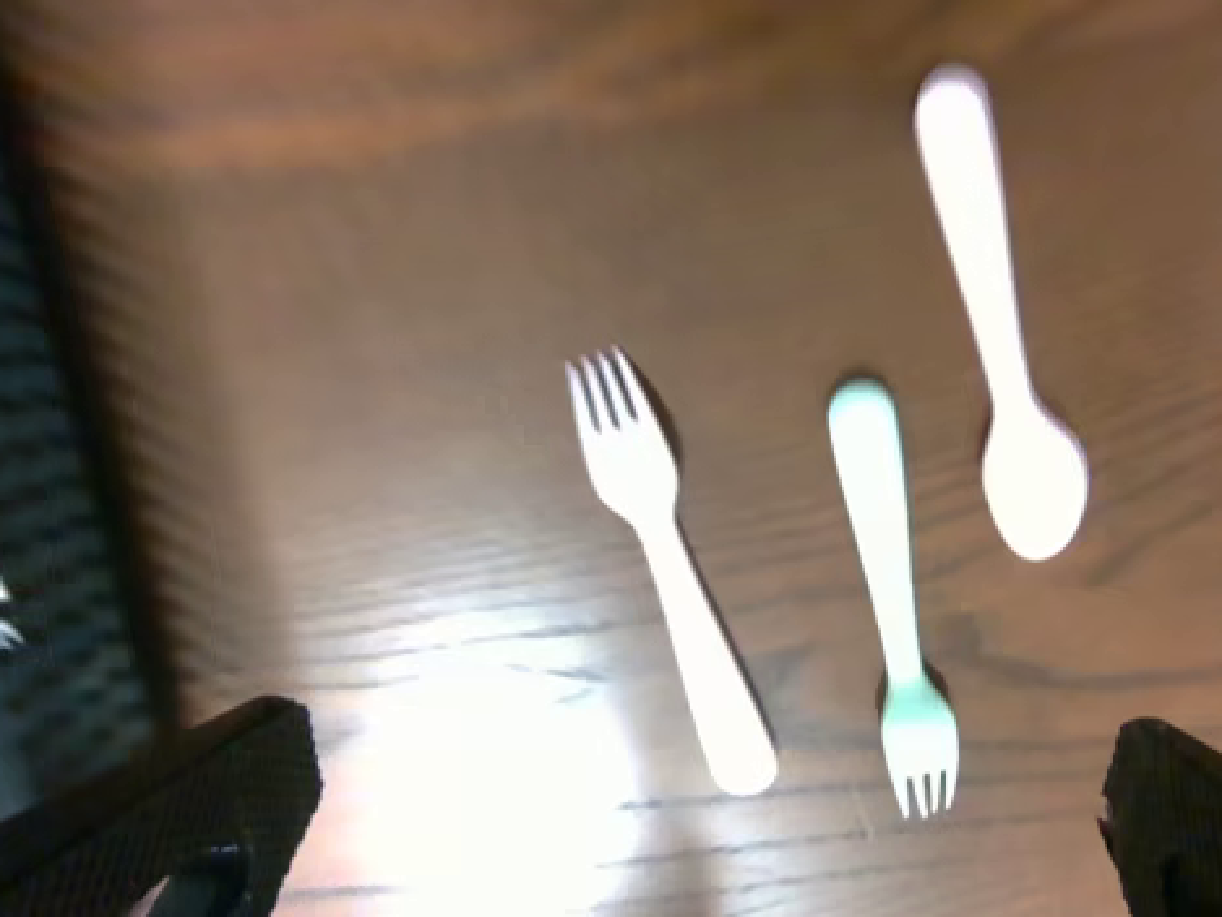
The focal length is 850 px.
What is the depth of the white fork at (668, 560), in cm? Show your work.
Physical size ≈ 16.4 cm
Opposite edges: (588, 358), (761, 791)
Size in the image = √((761 − 588)² + (791 − 358)²) = 466 px
Distance from the camera = focal length × physical size / size in the image = 850 × 16.4 / 466 = 29.9 cm
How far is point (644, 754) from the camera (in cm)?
29.7
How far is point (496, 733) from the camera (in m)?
0.293
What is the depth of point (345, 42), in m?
0.252
